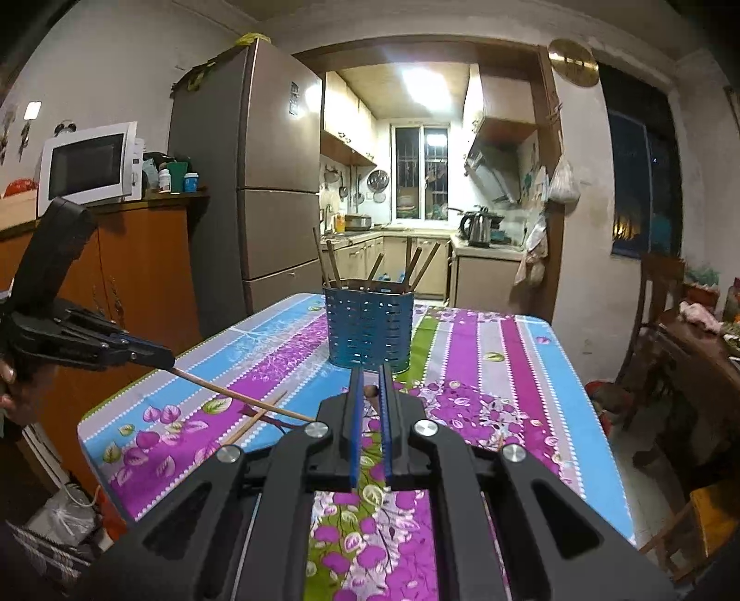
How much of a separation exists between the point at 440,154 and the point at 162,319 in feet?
11.98

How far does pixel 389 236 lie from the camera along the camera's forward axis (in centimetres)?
327.0

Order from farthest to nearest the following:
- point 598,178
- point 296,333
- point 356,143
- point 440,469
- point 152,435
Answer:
point 356,143, point 598,178, point 296,333, point 152,435, point 440,469

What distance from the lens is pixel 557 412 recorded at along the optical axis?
0.34 metres

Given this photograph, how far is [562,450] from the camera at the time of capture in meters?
0.27

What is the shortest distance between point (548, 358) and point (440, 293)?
2857 mm

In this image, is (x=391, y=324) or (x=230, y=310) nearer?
(x=391, y=324)

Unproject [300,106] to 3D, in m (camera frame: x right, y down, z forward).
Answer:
(-0.344, -0.969, 1.097)

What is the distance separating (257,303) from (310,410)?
2.633ft

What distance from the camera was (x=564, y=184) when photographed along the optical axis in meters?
1.12

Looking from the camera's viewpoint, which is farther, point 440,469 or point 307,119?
point 307,119

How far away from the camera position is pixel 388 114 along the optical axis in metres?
3.06

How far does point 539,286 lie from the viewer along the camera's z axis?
4.891 ft

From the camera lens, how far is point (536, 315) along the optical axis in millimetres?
1586

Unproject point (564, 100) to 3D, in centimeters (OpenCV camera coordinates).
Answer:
(108.8, -116.0, 99.0)

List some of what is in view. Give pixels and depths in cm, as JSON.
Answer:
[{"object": "ceiling light", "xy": [426, 88], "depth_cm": 221.6}, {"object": "fridge", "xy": [245, 185], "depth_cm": 91.1}]

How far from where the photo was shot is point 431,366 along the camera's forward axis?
49.6 cm

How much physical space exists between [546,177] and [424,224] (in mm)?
2352
